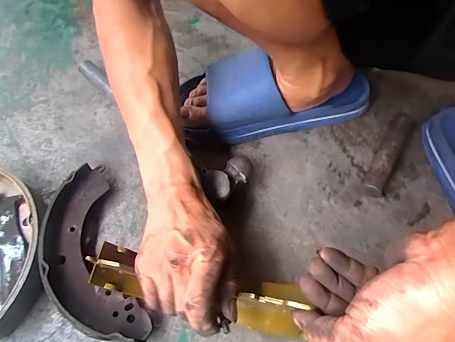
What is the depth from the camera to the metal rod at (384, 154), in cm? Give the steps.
Edges: (406, 113), (368, 195)
Actual span across the view ≈ 11.8 cm
Span in pixels = √((406 − 368)² + (195 − 113)²) = 90 px
Focal length ≈ 340 px
Distance from the camera = focal length × actual span ÷ span in pixels = 340 × 11.8 ÷ 90 = 44.6 cm
